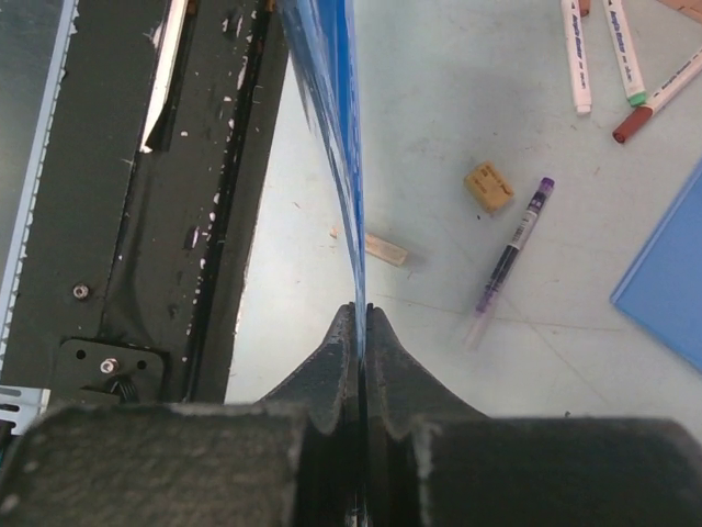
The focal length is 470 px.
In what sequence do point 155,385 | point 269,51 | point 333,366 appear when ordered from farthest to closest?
point 269,51 → point 155,385 → point 333,366

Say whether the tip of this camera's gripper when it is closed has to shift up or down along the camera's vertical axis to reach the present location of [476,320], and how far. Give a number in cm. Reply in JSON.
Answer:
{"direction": "down", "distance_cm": 2.5}

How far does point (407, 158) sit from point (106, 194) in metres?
0.21

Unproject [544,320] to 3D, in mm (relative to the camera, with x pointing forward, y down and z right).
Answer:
(348, 42, 145)

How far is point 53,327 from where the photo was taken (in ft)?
1.06

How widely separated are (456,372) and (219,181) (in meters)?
0.22

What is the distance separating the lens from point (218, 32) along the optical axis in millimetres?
337

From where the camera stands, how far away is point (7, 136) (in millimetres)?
325

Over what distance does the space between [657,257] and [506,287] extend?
12.2cm

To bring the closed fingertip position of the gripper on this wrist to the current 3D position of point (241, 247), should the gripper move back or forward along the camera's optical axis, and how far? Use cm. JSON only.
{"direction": "forward", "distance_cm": 18.9}

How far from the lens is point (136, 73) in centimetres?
33.0

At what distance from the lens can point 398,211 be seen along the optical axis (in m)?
0.34

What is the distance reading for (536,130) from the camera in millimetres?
350

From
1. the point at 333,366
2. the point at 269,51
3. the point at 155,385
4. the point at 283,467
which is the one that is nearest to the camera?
the point at 283,467

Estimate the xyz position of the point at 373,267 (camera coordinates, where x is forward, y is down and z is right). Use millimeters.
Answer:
(342, 3, 16)

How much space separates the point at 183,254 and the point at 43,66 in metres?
0.16

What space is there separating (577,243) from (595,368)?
0.313ft

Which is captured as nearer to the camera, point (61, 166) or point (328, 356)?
point (328, 356)

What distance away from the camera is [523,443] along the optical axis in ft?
0.10

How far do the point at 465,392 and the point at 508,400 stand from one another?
33mm

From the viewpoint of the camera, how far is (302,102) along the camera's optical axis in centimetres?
34.0

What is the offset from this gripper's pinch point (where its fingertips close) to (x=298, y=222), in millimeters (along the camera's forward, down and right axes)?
(190, -46, -40)

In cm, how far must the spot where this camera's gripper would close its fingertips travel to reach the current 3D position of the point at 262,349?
20.2

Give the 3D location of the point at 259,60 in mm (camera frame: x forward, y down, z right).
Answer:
(342, -146, -66)

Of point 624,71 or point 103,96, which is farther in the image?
point 624,71

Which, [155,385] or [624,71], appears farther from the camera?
[624,71]

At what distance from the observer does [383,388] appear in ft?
0.28
